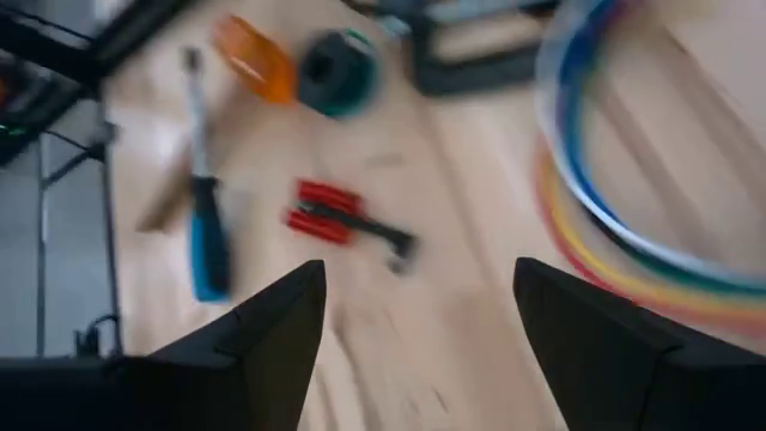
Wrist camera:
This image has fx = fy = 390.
<question>Is 'go left' good advice for getting the gripper to the orange translucent handle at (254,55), judging by the camera view?</question>
<answer>yes</answer>
<question>From which side should air be blown at the orange translucent handle to move it toward the photo's middle, right or left?</question>
<answer>left</answer>
<question>To crop the orange translucent handle out of the photo while keeping the red tape dispenser, which edge should you trim from: top or bottom?</question>
<answer>top</answer>
<question>Suppose the red tape dispenser is slid to the right in the camera's view while the gripper stays still. Relative to the gripper, is the red tape dispenser moving away from it or toward it?</question>
<answer>toward it</answer>
<question>Seen from the wrist camera, if the red tape dispenser were carried over to a box held by the gripper, which way would the red tape dispenser move, right or left?</question>
<answer>right</answer>
